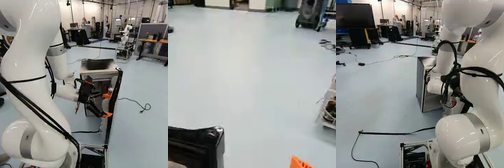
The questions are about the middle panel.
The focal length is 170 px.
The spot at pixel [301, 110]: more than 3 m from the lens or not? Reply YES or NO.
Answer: NO
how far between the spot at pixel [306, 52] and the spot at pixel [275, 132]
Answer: about 2.16 m
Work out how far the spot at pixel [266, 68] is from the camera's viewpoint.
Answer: about 2.48 m
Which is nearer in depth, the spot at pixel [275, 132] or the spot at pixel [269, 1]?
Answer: the spot at pixel [275, 132]
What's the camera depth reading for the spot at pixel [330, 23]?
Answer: about 5.51 m
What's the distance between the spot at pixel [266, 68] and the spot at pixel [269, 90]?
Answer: about 0.62 m
